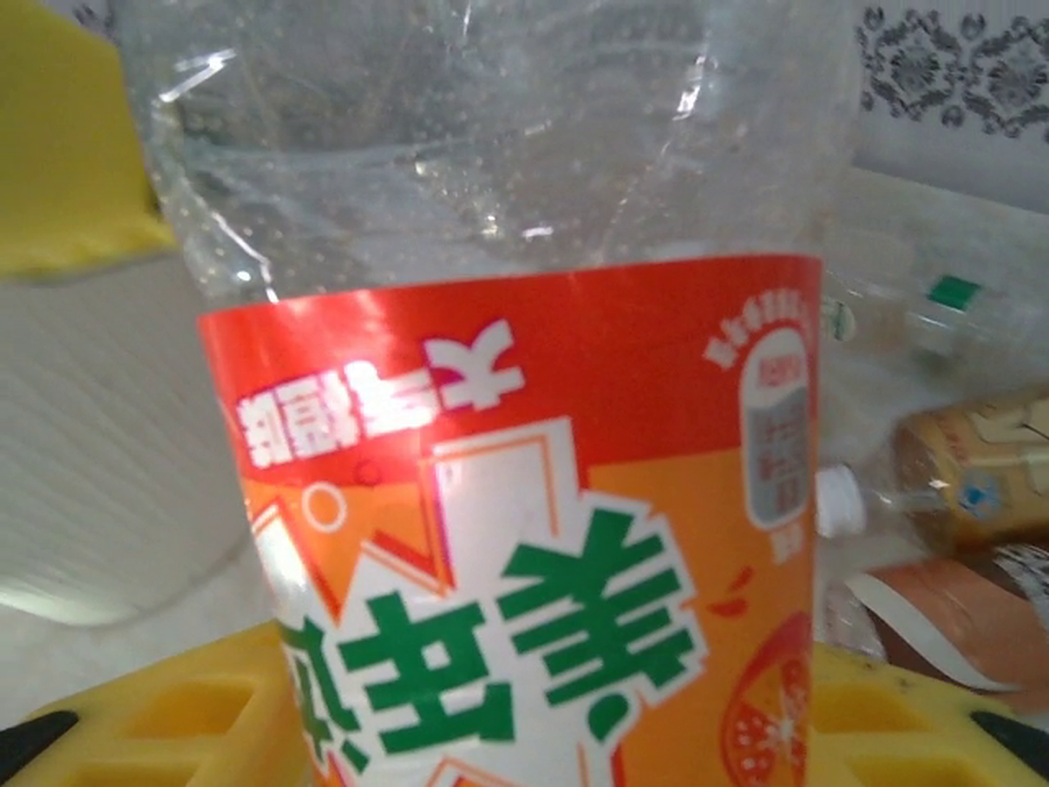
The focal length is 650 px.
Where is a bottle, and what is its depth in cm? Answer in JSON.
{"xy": [959, 474], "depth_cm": 25.3}
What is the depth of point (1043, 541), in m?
0.247
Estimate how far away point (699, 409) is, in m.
0.049
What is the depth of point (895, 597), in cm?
23.1
